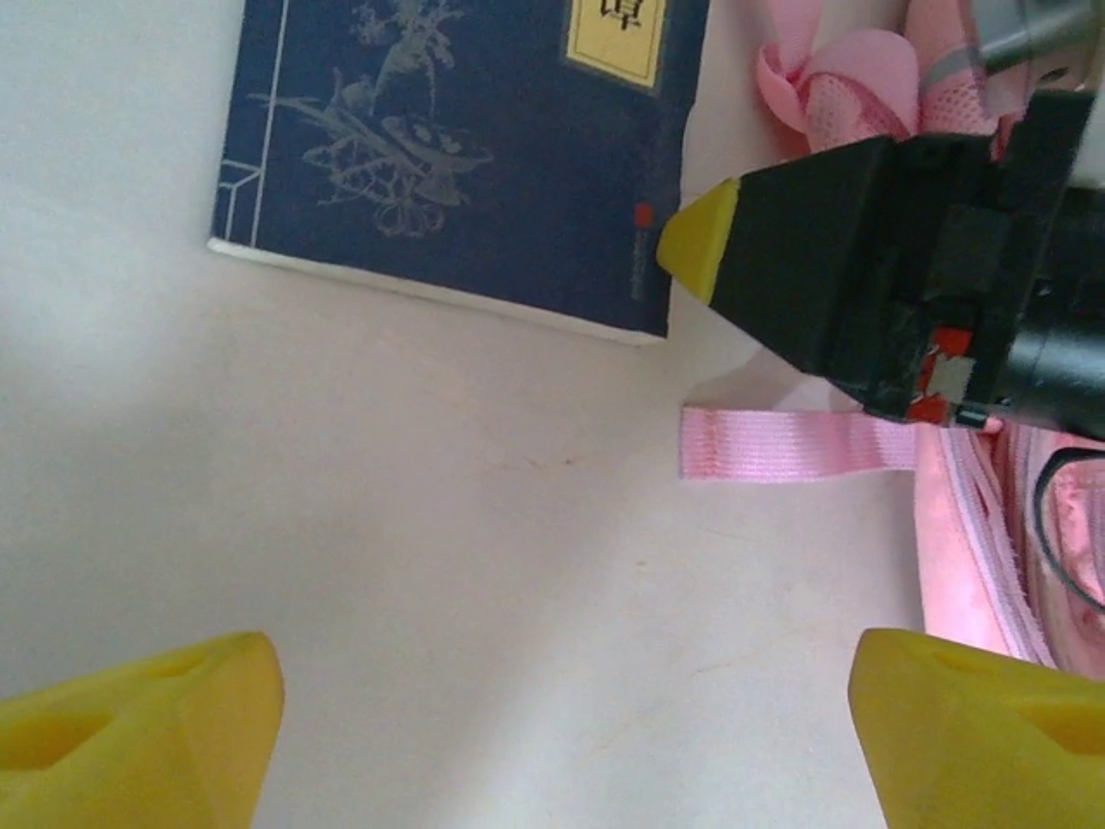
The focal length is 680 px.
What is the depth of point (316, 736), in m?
0.168
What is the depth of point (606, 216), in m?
0.211
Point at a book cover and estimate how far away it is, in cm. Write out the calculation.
Location: (454, 151)
Opposite edges: (230, 113), (680, 171)
Apparent size = √((680 - 230)² + (171 - 113)²) = 454 px
Real size ≈ 13.4 cm
Distance from the camera = focal length · real size / apparent size = 680 · 13.4 / 454 = 20.1 cm
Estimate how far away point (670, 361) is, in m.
0.232
